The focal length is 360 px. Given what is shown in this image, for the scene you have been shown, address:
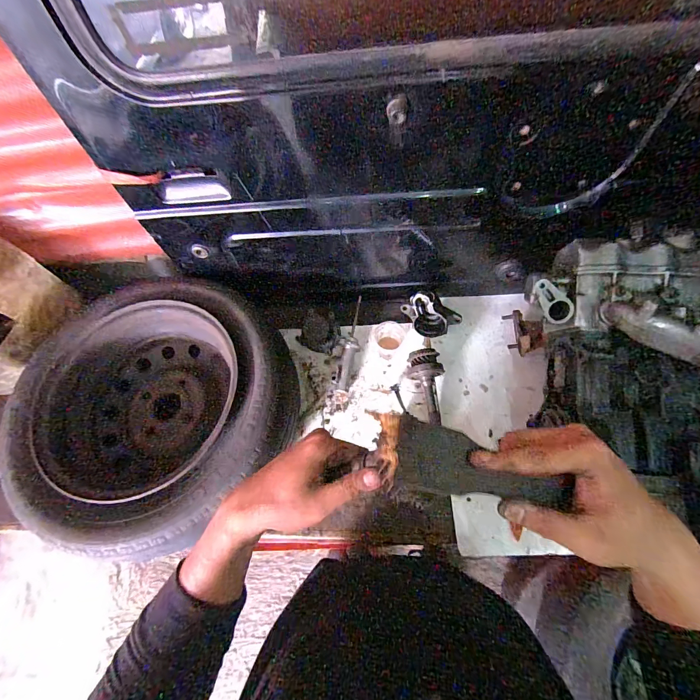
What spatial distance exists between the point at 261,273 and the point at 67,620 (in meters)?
1.678

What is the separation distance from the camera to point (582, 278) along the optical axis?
22.17 inches

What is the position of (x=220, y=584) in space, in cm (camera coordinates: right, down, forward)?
(-10.9, 19.8, 30.3)

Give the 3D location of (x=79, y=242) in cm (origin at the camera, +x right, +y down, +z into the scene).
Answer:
(-60.1, -23.9, 79.9)

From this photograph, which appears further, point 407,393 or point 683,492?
point 407,393

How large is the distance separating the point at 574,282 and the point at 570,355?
118 mm

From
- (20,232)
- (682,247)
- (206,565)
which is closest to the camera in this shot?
(206,565)

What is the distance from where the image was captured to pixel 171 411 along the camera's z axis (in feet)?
2.560

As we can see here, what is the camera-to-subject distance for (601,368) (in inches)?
21.69

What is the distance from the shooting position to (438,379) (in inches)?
31.82

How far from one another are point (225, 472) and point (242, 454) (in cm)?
3.6

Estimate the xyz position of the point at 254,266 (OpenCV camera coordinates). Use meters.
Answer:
(-0.195, -0.171, 0.733)

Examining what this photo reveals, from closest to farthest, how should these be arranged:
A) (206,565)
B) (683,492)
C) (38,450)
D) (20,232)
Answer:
(206,565) < (683,492) < (38,450) < (20,232)

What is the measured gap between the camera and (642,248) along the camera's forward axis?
0.566 meters

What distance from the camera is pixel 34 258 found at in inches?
29.93

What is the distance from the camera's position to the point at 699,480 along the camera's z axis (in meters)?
0.492

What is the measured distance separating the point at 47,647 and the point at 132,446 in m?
1.324

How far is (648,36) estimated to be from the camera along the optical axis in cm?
48.1

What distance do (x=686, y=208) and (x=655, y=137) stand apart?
118mm

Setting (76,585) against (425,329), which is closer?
(425,329)

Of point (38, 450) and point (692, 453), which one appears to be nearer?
point (692, 453)

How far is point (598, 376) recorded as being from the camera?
0.551 meters

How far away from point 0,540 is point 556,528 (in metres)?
1.925
